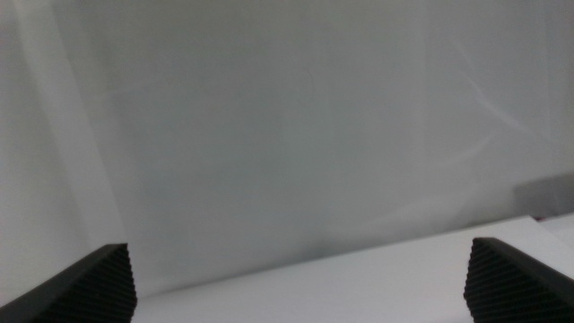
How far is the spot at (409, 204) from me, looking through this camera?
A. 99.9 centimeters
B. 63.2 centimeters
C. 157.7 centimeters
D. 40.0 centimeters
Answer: B
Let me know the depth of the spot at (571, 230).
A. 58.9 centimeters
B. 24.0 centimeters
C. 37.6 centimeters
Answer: A
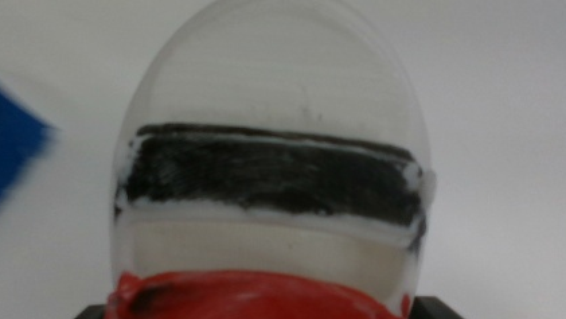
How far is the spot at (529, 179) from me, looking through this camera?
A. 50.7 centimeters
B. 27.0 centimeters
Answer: B
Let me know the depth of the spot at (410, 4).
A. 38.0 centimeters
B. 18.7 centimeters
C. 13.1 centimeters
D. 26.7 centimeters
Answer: D
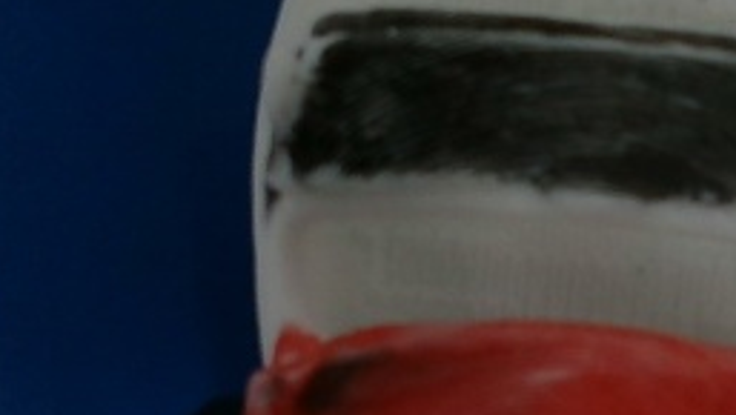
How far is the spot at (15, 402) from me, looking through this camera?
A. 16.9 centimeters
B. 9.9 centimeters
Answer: A
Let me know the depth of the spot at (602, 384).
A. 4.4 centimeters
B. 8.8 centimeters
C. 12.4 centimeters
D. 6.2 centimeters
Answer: B
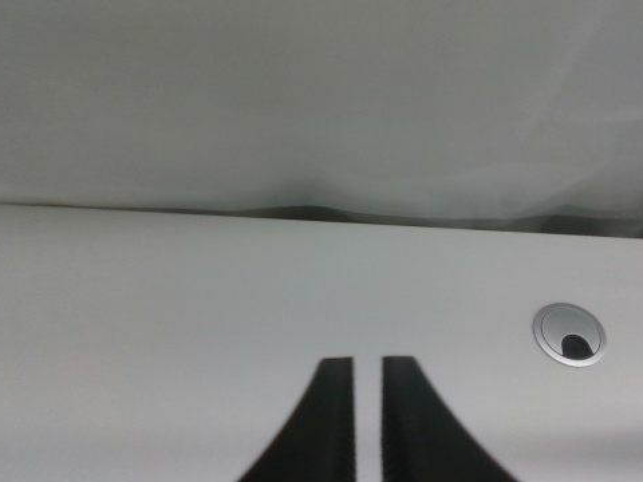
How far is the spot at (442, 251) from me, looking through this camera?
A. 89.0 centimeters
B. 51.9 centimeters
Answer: B
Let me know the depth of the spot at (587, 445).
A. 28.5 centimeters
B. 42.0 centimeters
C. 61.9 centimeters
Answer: B
